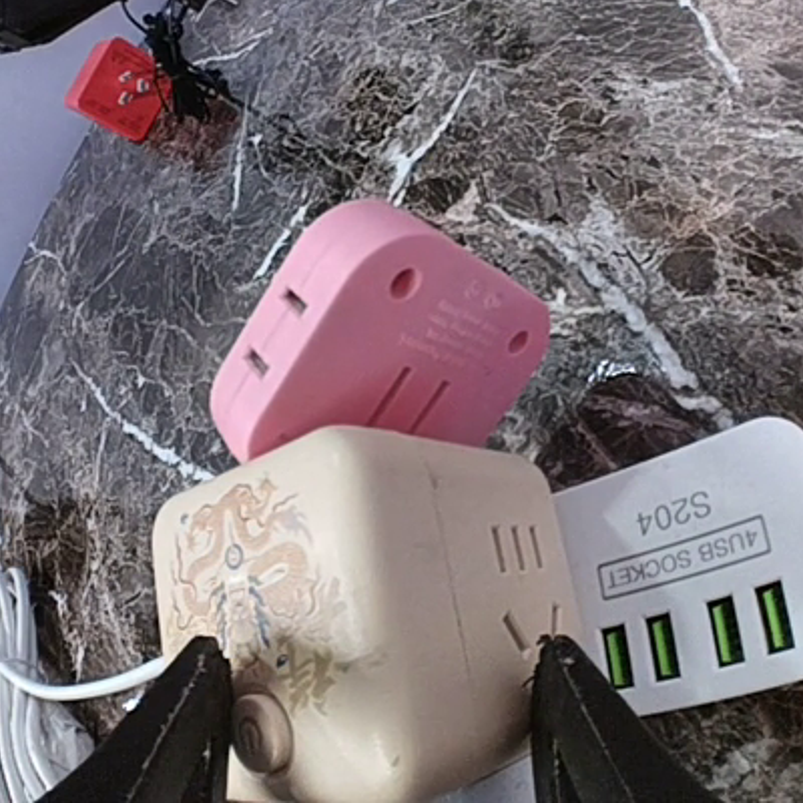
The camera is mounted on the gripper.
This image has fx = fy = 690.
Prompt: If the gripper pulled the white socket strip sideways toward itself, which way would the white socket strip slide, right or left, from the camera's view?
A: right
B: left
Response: B

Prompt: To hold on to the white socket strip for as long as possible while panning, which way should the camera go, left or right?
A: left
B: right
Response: B

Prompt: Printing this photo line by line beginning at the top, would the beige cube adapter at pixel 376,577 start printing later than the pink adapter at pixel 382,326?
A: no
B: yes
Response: B

